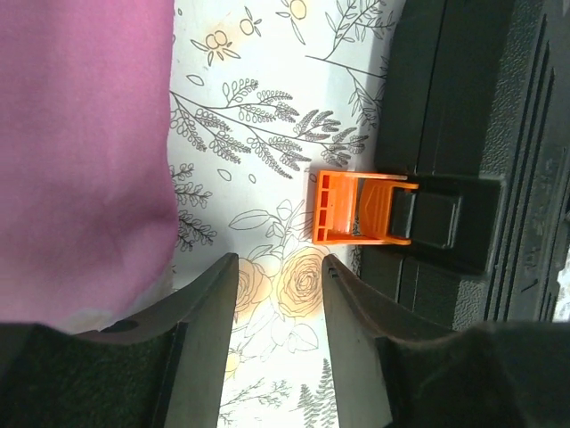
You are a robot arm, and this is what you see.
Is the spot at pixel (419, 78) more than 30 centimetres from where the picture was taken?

no

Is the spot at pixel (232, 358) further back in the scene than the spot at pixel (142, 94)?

yes

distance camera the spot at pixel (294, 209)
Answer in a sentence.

It's roughly 16.6 centimetres from the lens.

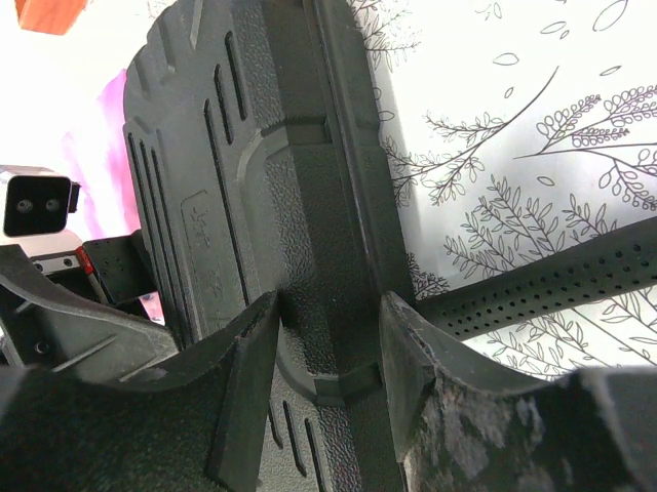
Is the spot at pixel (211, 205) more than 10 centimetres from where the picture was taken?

yes

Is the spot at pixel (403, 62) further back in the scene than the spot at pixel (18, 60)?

no

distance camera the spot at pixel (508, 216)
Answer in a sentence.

It's roughly 14.8 centimetres from the lens.

